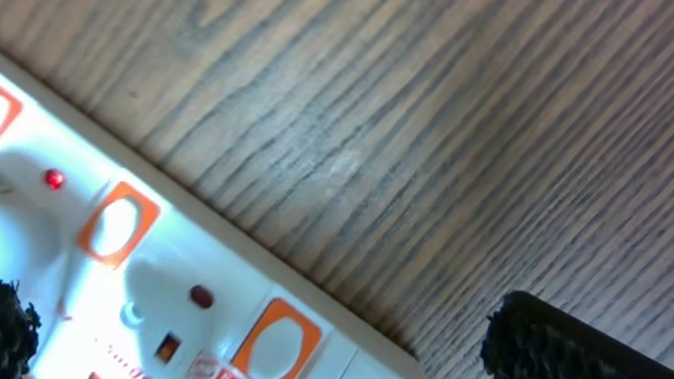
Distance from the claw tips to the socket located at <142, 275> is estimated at 47 millimetres.
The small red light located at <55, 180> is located 77 millimetres from the end effector's fingertips.
